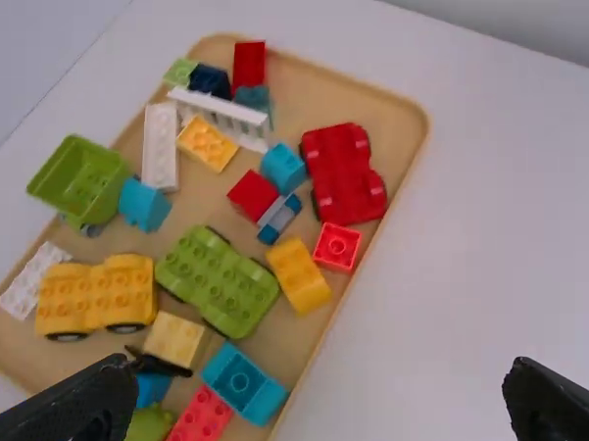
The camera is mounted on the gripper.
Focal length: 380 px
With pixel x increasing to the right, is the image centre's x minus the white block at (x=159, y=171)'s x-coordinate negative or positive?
Positive
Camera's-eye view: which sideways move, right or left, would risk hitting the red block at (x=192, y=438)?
Left
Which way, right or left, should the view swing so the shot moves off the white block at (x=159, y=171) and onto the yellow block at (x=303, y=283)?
Right
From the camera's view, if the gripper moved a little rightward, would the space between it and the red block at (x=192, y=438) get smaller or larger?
Larger
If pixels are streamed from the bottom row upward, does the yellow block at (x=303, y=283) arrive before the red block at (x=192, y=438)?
No
